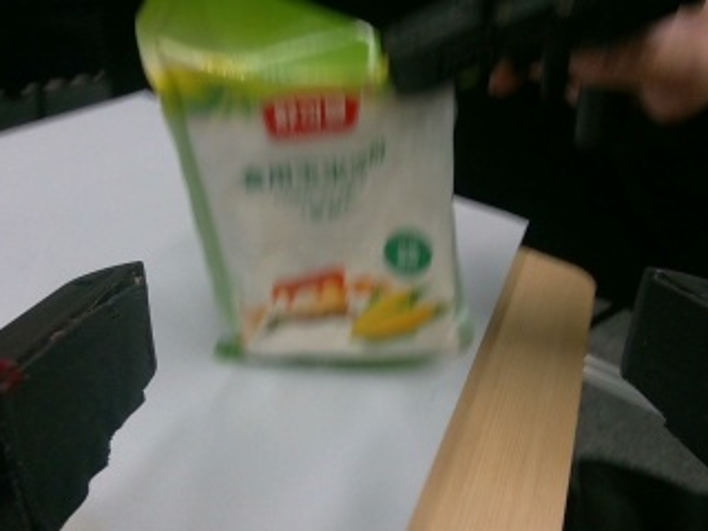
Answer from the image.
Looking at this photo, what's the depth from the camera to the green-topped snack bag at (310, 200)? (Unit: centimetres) 23.1 cm
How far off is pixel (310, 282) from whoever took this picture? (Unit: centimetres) 26.0 cm
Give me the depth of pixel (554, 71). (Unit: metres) 0.198 m
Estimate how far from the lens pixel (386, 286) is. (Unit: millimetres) 263 mm
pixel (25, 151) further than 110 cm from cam no
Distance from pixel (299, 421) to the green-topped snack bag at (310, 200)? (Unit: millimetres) 121 mm
